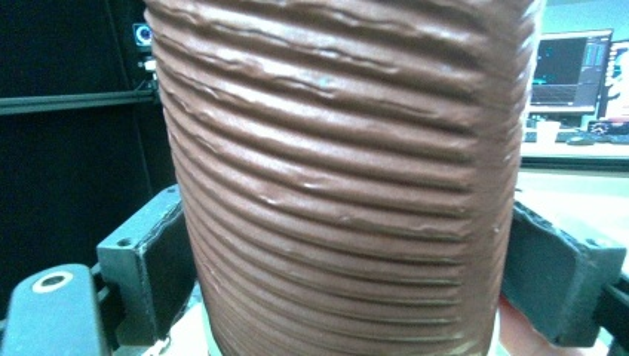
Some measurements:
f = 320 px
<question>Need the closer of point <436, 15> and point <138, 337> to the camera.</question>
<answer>point <436, 15></answer>
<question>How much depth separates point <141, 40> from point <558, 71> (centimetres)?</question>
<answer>36.0</answer>
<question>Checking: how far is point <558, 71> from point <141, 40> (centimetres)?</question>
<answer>179.2</answer>
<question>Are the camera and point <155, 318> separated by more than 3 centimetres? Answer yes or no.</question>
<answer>Yes</answer>
